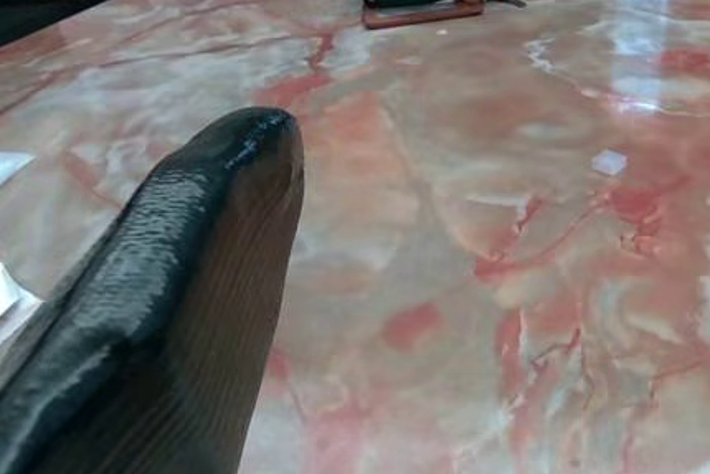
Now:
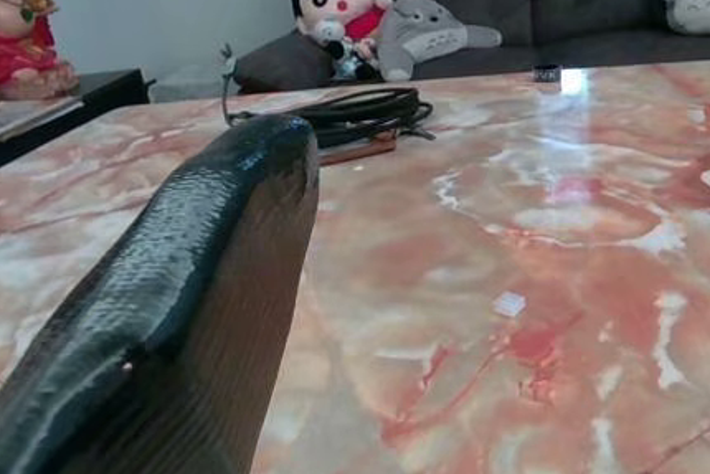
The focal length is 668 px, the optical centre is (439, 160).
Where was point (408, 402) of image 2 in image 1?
[502, 243]
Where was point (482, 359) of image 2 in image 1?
[581, 211]
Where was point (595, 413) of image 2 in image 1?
[703, 271]
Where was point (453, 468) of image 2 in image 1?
[550, 307]
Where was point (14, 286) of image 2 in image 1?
[103, 113]
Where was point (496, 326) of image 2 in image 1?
[594, 182]
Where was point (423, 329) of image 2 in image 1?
[517, 179]
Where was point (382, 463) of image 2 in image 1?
[475, 296]
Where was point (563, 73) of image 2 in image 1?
out of view
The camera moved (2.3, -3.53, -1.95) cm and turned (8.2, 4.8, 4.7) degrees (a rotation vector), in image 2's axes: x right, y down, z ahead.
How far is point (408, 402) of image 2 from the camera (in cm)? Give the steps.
Match in image 1: (502, 243)
Lens distortion: small
Without the rotation = (502, 243) rotated by (-8.2, -4.8, -4.7) degrees = (458, 338)
Shift in y = 338 - 402 = -64 px
Pixels from centre = 338 - 160 = 178 px
Depth = (focal length * move down - pixels from centre * move ahead) / shift = (668 * (-3.53) - 178 * (-1.95)) / (-64) = (-2358.04 - (-347.1)) / (-64) = -2010.94 / (-64) = 31.4 cm
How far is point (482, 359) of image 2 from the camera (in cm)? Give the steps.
Match in image 1: (581, 211)
Lens distortion: small
Without the rotation = (581, 211) rotated by (-8.2, -4.8, -4.7) degrees = (533, 298)
Shift in y = 298 - 359 = -61 px
Pixels from centre = 298 - 160 = 138 px
Depth = (focal length * move down - pixels from centre * move ahead) / shift = (668 * (-3.53) - 138 * (-1.95)) / (-61) = (-2358.04 - (-269.1)) / (-61) = -2088.94 / (-61) = 34.2 cm
